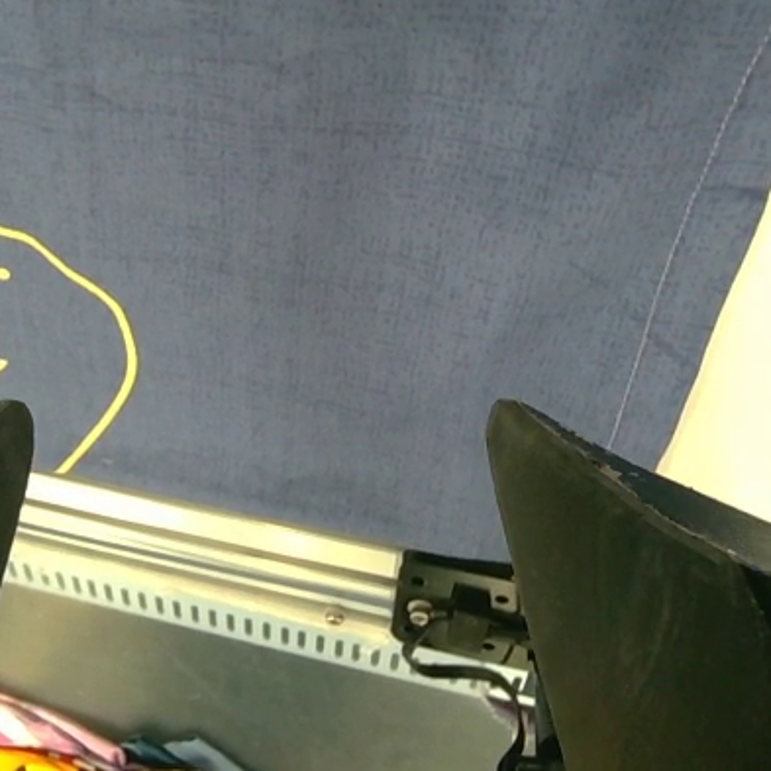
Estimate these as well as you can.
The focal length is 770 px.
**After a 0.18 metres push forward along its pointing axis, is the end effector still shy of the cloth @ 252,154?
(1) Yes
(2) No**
2

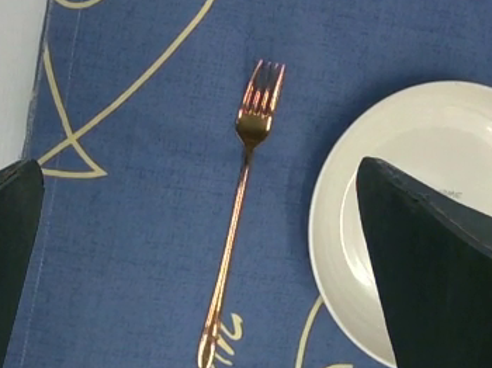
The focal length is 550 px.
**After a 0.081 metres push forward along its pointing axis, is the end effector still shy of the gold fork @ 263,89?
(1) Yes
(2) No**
1

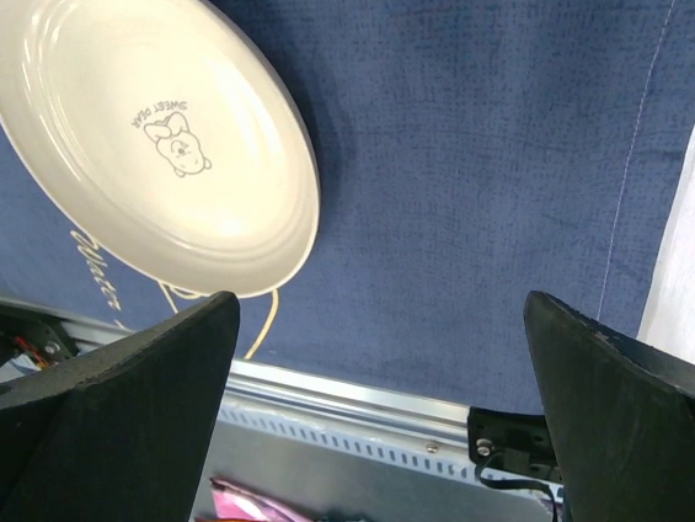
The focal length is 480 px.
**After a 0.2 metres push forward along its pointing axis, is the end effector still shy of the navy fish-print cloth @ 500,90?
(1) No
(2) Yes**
1

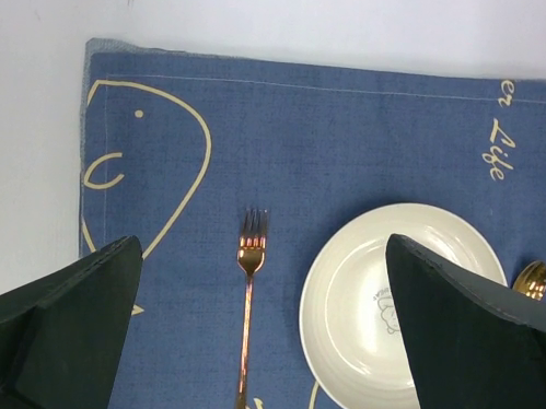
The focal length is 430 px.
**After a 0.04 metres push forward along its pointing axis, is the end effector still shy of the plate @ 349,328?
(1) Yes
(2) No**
1

